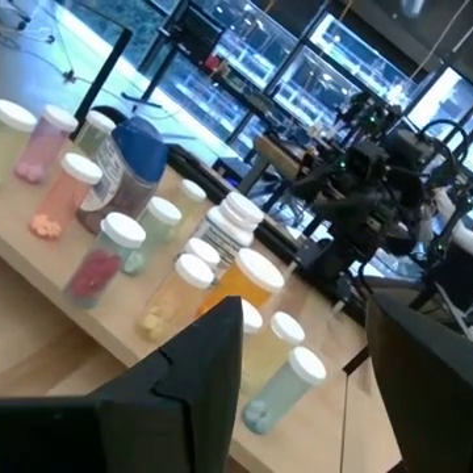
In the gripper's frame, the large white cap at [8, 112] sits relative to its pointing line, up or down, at 1.5 inches up.
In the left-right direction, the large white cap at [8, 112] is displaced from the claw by 7.4 inches to the left.
